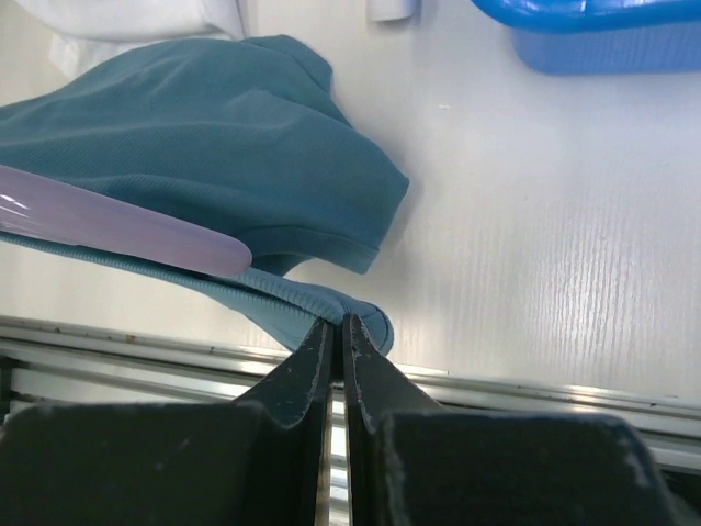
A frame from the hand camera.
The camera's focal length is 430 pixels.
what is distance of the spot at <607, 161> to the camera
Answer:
25.5 cm.
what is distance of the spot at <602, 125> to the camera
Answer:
25.5 cm.
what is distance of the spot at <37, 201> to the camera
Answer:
10.5 cm.
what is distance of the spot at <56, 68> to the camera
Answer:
38.2 cm.
